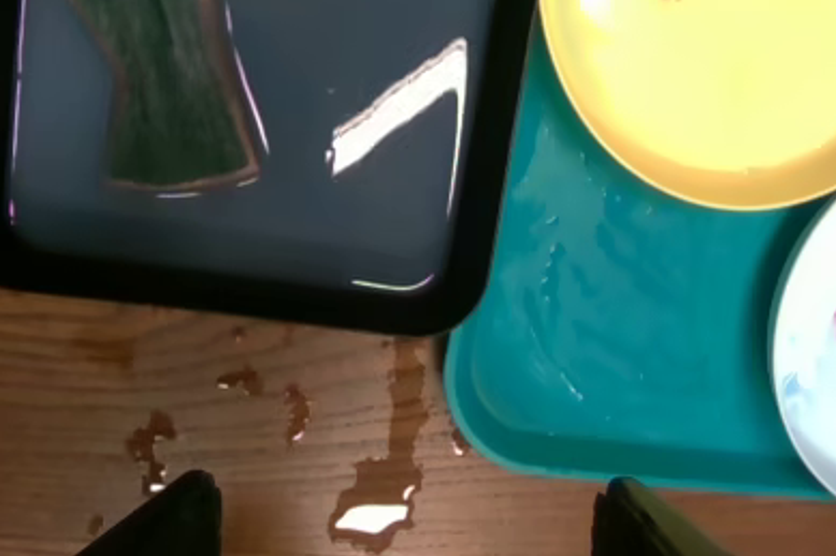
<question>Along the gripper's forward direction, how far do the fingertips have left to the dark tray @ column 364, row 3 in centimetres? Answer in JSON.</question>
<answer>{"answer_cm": 21.0}</answer>
